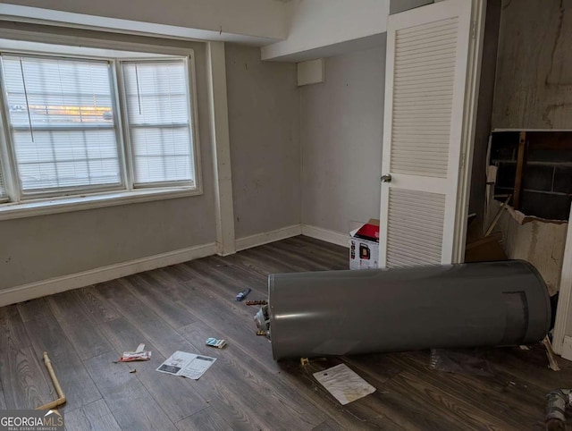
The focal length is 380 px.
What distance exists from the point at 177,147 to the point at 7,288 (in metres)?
1.93

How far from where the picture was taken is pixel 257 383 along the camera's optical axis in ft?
6.88

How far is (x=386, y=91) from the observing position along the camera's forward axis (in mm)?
2848

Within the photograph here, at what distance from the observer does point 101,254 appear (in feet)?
11.6

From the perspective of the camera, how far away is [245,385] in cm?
208

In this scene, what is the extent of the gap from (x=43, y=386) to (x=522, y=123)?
12.0ft

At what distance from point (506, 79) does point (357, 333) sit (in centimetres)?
233

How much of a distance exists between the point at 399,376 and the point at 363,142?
255cm

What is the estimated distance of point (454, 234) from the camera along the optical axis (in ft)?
8.35

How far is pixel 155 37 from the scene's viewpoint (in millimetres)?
3518

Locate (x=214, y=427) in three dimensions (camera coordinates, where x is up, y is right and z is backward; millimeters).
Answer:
(-1002, -336, -1787)

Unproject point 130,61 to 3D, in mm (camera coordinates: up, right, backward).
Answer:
(1465, -1473, -3596)

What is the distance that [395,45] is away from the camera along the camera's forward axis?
2713mm

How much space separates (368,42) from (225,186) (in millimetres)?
2007

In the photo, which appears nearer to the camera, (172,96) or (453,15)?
(453,15)

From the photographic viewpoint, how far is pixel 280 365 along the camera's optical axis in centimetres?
225

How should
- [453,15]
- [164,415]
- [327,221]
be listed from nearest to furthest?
[164,415] → [453,15] → [327,221]

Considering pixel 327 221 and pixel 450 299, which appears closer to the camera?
pixel 450 299

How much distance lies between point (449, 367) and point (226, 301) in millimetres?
1691

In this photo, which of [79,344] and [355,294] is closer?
[355,294]

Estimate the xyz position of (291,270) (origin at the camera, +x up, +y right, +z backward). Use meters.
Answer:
(-0.54, 0.06, -3.70)

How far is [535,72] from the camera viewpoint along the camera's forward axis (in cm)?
278

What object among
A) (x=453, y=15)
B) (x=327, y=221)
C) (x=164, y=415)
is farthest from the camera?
(x=327, y=221)
